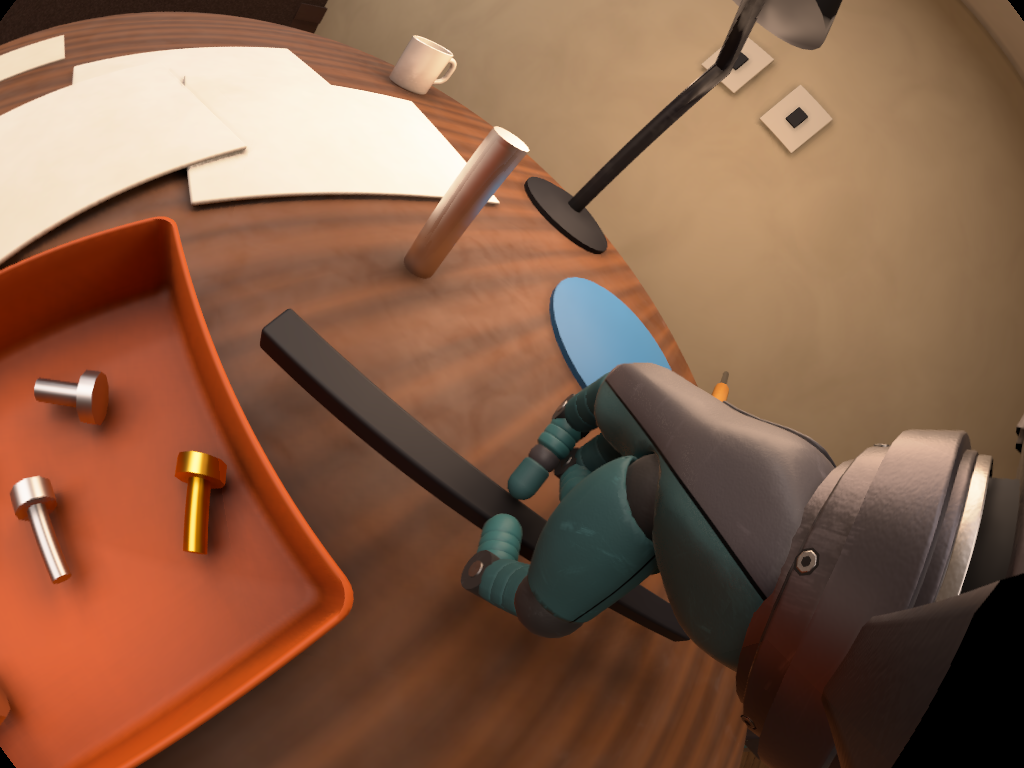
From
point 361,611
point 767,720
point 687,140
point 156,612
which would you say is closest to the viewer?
point 767,720

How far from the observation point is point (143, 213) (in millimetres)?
137

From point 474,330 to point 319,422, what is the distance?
13.5 centimetres

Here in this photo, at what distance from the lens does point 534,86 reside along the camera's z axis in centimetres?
131.8

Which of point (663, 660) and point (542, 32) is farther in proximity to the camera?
point (542, 32)

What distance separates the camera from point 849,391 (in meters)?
1.059

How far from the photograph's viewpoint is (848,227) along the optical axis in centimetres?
88.0

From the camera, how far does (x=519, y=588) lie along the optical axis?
98mm

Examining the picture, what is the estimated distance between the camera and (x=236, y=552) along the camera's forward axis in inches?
4.41

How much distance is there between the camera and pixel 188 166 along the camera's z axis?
0.162 meters

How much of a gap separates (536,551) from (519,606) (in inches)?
0.75

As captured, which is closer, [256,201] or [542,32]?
[256,201]

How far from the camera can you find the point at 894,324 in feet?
2.862

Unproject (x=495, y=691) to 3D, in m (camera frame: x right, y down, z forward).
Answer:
(-0.008, 0.153, 0.145)

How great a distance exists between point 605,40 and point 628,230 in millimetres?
863

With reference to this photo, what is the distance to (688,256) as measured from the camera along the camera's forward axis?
1284 mm

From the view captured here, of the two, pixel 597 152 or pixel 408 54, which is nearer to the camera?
pixel 408 54

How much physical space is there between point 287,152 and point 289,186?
0.051 meters

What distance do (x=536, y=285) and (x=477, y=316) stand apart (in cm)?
10.3

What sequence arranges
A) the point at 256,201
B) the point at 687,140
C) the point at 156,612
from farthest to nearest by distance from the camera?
the point at 687,140, the point at 256,201, the point at 156,612

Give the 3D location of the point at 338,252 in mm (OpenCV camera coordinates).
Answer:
(-117, -88, 226)

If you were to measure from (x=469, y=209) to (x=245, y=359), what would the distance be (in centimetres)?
15.7

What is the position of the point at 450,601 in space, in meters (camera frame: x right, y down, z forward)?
(-0.030, 0.105, 0.161)
